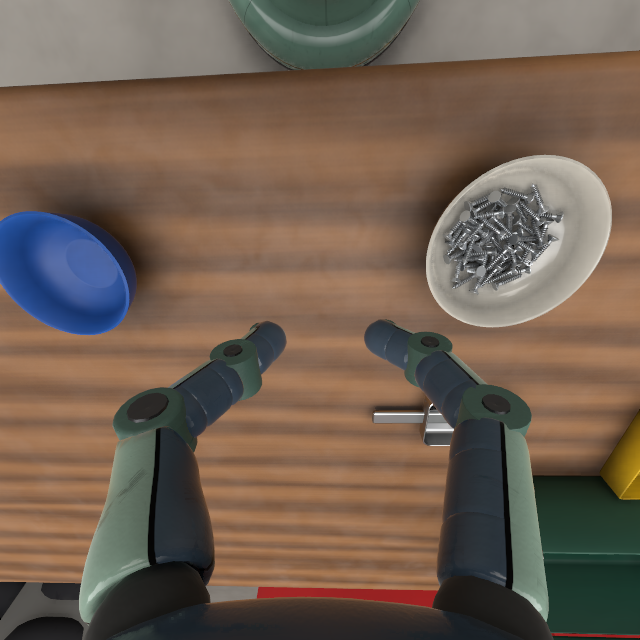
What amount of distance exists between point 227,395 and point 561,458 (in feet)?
1.380

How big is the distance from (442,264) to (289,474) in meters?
0.297

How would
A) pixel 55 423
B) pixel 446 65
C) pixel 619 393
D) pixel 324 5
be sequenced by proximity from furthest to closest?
pixel 324 5, pixel 55 423, pixel 619 393, pixel 446 65

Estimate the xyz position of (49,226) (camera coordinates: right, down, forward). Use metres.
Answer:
(-0.190, -0.066, 0.218)

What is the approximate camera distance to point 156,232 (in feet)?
0.763

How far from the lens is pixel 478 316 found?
0.226 meters

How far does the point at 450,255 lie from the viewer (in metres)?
0.225

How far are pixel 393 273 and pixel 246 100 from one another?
15.1 cm

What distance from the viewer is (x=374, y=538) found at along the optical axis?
1.441 ft

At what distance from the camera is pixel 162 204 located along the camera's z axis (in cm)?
22.2

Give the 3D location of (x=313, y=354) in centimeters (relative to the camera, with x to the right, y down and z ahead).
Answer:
(-0.6, 3.2, 28.4)

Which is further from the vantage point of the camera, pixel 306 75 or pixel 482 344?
pixel 482 344

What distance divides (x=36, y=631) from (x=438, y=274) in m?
3.087

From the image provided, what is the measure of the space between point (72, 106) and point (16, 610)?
3263mm

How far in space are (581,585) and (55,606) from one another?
302.3 centimetres

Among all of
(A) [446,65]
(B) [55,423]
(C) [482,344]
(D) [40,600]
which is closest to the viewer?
(A) [446,65]

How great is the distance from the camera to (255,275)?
247 mm

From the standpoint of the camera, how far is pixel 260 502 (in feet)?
1.324

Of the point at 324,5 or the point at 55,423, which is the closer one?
the point at 55,423

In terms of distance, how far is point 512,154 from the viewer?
0.200 metres

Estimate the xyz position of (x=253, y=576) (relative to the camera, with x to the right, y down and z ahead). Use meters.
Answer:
(-0.109, 0.421, 0.510)

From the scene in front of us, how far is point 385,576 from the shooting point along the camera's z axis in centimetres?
49.6
